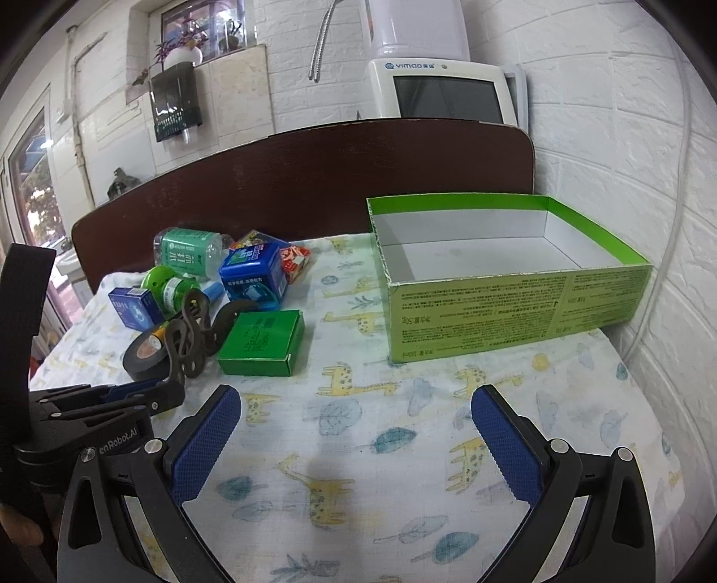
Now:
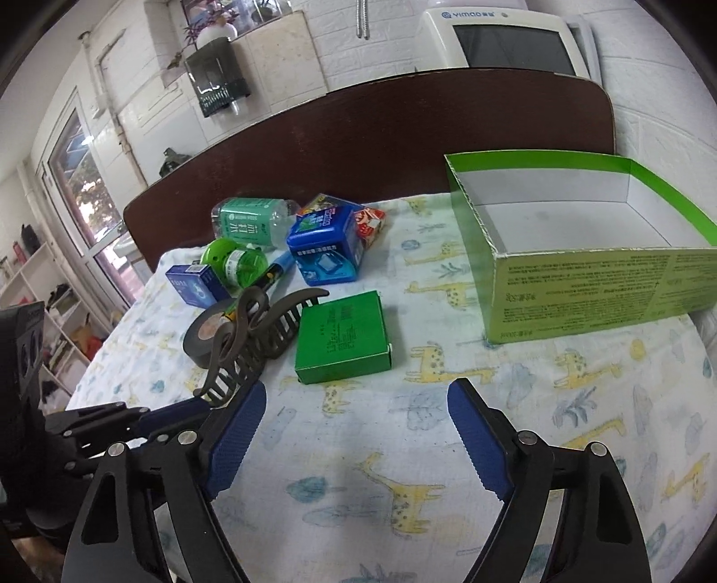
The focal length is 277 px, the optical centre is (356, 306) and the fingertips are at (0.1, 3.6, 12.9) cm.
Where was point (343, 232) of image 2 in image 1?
[268, 266]
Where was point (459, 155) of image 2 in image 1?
[379, 199]
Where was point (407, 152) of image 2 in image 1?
[334, 195]
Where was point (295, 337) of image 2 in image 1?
[218, 348]
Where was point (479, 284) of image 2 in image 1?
[386, 313]
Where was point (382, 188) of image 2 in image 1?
[311, 225]
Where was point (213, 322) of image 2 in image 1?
[150, 344]
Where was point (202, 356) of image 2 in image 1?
[140, 373]
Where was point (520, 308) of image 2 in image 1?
[417, 329]
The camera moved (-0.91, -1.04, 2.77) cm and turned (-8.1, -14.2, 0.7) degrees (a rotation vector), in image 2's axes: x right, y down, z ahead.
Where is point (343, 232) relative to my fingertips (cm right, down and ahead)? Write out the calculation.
Match in image 1: (268, 266)
Lens distortion: small
With the camera's turn undone = (268, 266) rotated by (8.1, 14.2, -0.7) degrees = (337, 228)
Shift in x = 337 − 343 = -6 px, too small to triangulate
Depth ≈ 21.6 cm
Right of the camera ≈ -1.1 cm
Down from the camera ≈ -5.9 cm
Offset = (right, down, depth) − fingertips = (-1.1, -5.9, 21.6) − (0.1, 3.6, 12.9) = (-1.2, -9.5, 8.7) cm
Between the fingers? no
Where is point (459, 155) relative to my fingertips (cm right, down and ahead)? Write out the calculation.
Match in image 1: (379, 199)
Lens distortion: too large to triangulate
Depth ≈ 24.9 cm
Right of the camera ≈ 10.9 cm
Down from the camera ≈ -16.1 cm
Offset = (right, down, depth) − fingertips = (10.9, -16.1, 24.9) − (0.1, 3.6, 12.9) = (10.8, -19.7, 12.0) cm
Between the fingers? no
